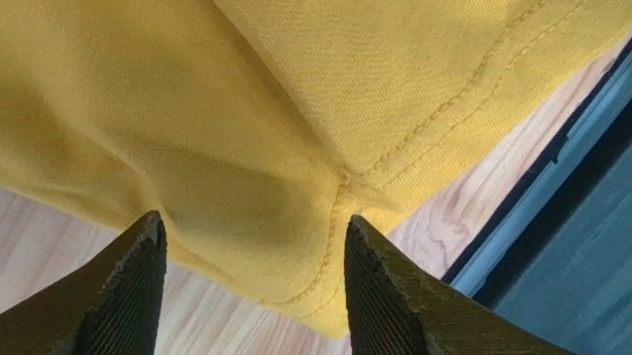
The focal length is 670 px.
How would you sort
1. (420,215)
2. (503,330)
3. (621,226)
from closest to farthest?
(503,330) < (420,215) < (621,226)

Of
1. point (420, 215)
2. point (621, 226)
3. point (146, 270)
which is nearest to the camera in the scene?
point (146, 270)

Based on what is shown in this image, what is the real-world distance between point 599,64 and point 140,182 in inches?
5.03

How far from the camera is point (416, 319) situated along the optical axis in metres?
0.091

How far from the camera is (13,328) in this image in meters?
0.082

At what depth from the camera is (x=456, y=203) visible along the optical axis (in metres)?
0.200

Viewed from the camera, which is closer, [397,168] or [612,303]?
[397,168]

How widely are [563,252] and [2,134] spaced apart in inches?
7.17

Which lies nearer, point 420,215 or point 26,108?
point 26,108

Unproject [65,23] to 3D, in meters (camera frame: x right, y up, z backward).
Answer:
(-0.048, 0.029, -0.122)

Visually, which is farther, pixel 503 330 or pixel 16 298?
pixel 16 298

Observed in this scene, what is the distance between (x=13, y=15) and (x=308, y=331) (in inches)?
5.17

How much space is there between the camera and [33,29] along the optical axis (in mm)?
121

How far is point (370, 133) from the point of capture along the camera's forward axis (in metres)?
0.155

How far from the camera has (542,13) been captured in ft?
0.514

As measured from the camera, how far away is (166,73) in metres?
0.136

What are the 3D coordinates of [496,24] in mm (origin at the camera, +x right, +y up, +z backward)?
(41, 35, -154)

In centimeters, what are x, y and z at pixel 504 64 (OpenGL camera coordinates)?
(4.4, 2.6, -15.9)

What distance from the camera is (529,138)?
0.195 metres

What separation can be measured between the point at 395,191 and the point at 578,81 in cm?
6.4

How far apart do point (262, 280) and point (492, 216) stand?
0.264ft

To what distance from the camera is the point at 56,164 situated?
0.444ft

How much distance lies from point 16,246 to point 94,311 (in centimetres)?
7.4
